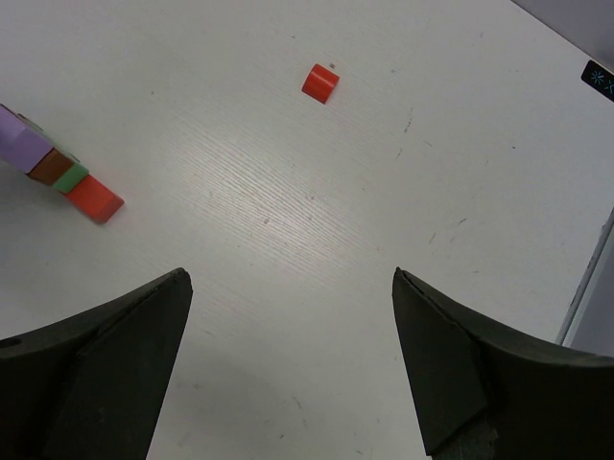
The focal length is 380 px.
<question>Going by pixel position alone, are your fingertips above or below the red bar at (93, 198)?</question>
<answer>In the photo, the fingertips are below the red bar at (93, 198).</answer>
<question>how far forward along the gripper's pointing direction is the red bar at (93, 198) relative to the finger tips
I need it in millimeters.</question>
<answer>About 167 mm along the axis.</answer>
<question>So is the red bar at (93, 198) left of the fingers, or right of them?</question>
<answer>I'd say left.</answer>
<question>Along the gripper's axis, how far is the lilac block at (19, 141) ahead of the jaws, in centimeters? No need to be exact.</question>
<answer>14 cm more.</answer>
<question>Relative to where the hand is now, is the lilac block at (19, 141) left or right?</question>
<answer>Easy: left.</answer>
